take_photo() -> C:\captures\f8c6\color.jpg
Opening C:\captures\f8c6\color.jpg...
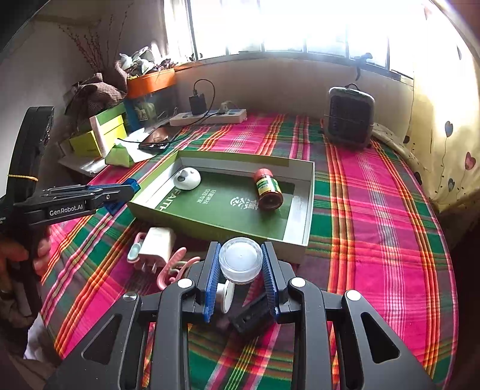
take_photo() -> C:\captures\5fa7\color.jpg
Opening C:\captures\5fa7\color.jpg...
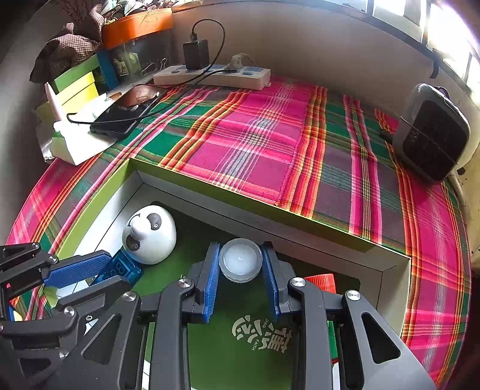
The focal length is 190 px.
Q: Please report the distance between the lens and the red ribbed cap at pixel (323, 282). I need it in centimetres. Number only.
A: 9
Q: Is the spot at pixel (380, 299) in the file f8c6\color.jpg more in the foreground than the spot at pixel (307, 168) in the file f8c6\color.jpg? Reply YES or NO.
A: YES
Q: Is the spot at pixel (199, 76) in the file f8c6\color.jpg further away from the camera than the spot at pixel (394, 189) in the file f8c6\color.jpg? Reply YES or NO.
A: YES
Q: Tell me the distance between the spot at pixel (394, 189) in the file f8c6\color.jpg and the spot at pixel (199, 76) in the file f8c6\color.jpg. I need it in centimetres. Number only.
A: 73
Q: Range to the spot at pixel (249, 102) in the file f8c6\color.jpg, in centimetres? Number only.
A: 59
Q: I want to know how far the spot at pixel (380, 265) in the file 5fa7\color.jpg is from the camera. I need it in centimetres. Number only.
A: 10
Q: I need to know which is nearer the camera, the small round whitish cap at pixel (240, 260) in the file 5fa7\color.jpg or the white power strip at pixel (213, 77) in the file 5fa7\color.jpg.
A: small round whitish cap
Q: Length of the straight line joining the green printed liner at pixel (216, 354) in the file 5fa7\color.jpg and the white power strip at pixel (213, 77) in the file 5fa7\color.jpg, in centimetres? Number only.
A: 39
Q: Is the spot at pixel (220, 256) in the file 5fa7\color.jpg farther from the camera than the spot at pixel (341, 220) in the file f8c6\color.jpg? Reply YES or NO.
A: NO
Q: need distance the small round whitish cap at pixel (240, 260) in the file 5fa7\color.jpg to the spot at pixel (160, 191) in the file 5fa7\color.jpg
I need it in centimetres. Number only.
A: 10
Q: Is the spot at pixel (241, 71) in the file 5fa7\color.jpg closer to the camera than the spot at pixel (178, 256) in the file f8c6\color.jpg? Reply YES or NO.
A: NO
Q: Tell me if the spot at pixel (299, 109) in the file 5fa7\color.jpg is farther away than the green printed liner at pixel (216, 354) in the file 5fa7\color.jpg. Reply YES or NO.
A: YES
